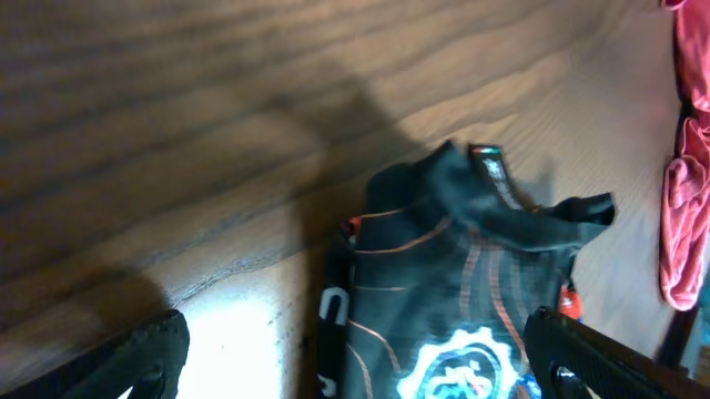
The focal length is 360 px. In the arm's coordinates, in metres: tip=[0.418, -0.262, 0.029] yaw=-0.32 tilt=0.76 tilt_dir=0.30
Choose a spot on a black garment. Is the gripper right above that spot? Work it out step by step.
Black garment: pixel (455, 261)
Spot straight below the gripper: (292, 294)
Gap right in the picture ≈ 0.041 m
Gap up in the picture ≈ 0.013 m
Picture right, in the arm's axes = (cos(yaw), sin(yaw)) = (cos(-0.32), sin(-0.32)) = (0.949, -0.315)
Picture up, in the arm's axes = (-sin(yaw), cos(yaw)) = (0.315, 0.949)
Move = gap right · picture right + gap up · picture up = 0.041 · (0.949, -0.315) + 0.013 · (0.315, 0.949) = (0.043, -0.001) m
Goal = tip + move = (0.418, -0.262) + (0.043, -0.001) = (0.461, -0.263) m
Distance to move = √(0.043² + (-0.001)²) = 0.043 m
Lined up (within 0.02 m)? 0.043 ≥ 0.02, so no
